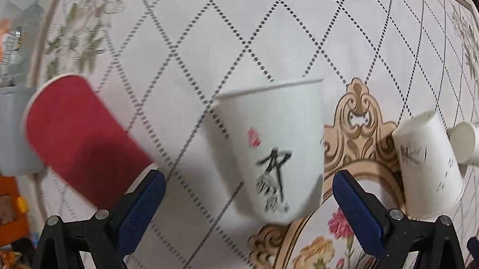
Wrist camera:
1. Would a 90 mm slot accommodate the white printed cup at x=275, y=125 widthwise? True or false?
True.
